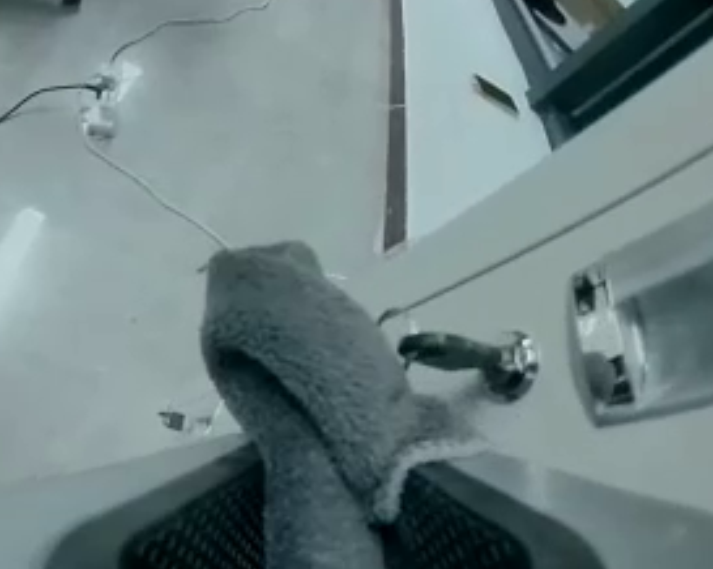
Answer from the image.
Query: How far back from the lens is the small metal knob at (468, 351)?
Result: Roughly 0.102 meters
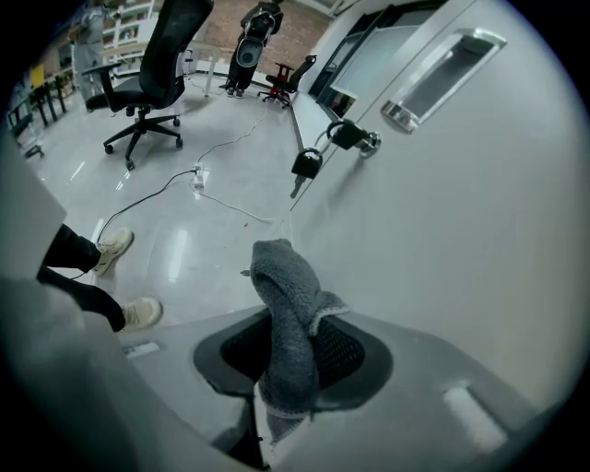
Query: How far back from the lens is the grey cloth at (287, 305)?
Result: Roughly 0.087 meters
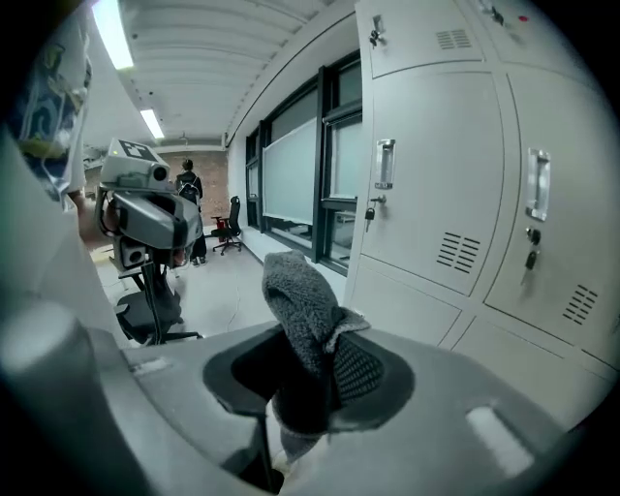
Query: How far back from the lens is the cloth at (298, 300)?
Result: Roughly 0.084 meters
